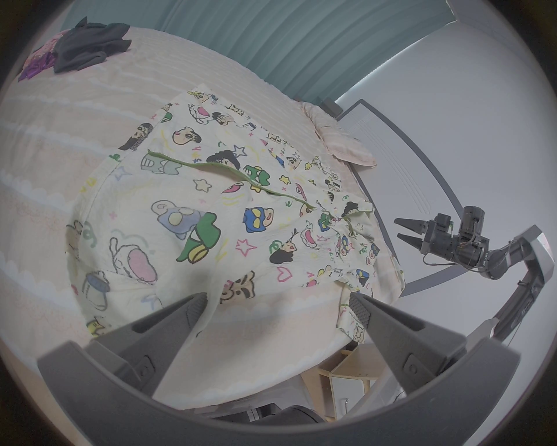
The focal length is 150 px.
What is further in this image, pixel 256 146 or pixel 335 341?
pixel 256 146

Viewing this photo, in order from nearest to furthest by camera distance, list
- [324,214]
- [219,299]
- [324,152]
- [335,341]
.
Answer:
[219,299] → [335,341] → [324,214] → [324,152]

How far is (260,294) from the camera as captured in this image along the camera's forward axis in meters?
0.140

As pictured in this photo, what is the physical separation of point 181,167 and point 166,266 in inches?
4.81

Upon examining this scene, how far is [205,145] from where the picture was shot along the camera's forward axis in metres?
0.188

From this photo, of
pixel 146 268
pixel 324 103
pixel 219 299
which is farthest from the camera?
pixel 324 103

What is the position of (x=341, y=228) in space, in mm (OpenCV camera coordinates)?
(155, 13, 344)

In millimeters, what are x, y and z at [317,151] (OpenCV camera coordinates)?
(169, -298, 578)

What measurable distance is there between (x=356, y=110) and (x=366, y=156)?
0.601m

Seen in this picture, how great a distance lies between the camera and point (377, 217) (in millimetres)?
796

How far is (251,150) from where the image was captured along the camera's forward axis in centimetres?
24.3

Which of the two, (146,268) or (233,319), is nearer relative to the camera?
(146,268)

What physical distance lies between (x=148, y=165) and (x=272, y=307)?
8.43 inches

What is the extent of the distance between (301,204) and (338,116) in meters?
1.432

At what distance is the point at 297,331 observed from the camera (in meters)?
0.160

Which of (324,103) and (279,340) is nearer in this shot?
(279,340)

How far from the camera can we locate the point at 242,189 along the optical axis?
18.6cm

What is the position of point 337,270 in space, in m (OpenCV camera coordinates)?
(0.112, 0.089, 0.262)

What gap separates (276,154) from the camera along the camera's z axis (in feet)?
1.047

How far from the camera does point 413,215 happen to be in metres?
0.644

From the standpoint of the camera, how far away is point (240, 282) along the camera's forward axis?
0.444 ft

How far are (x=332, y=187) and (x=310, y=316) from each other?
1.215 feet

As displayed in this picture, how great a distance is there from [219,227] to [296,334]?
0.156m
